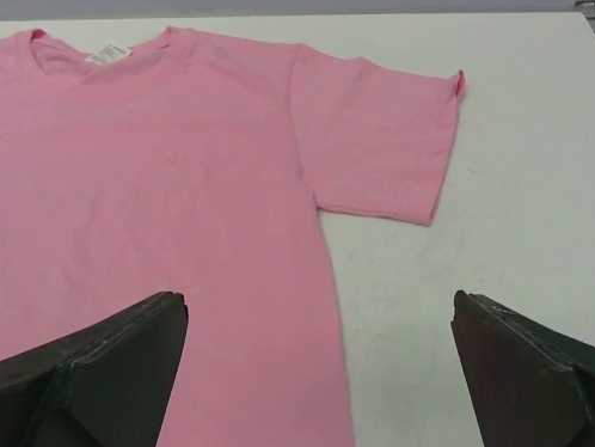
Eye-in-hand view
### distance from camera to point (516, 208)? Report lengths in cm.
About 37 cm from the camera.

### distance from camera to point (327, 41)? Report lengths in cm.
About 51 cm from the camera.

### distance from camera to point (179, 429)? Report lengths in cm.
About 29 cm from the camera.

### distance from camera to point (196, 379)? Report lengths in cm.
About 31 cm from the camera.

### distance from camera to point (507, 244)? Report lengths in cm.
About 35 cm from the camera.

